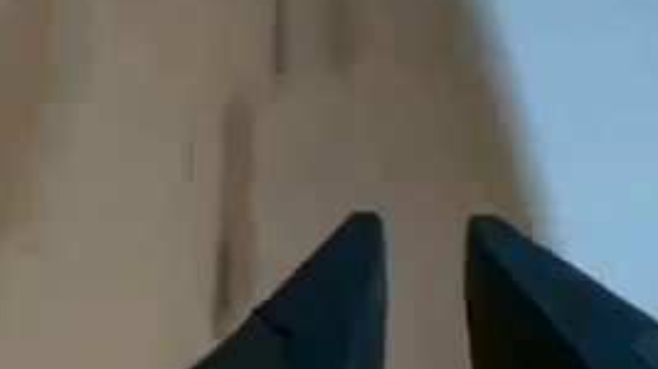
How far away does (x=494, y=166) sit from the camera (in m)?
0.217

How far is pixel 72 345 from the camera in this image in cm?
20.6

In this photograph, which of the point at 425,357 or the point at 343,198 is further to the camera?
the point at 343,198

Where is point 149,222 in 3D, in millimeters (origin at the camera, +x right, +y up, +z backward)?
(-49, -10, -223)

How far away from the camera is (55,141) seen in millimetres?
243

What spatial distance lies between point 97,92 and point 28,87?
2.4 centimetres

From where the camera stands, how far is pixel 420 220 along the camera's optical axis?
21.2cm

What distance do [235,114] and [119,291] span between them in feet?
0.201

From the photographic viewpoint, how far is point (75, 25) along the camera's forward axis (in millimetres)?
268

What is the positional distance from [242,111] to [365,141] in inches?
1.54

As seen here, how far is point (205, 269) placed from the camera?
0.213 m

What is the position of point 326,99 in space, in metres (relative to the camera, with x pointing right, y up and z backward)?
(-0.001, 0.025, -0.237)

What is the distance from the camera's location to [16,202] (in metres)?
0.232

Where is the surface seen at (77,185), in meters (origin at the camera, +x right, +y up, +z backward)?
(-0.072, 0.000, -0.233)

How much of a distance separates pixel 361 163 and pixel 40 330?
94mm

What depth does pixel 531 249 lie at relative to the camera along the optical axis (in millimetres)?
92

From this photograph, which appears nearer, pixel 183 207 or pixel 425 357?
pixel 425 357

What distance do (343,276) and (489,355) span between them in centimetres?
2.1

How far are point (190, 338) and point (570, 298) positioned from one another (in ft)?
0.460

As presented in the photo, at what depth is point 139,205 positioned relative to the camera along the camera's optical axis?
0.742ft
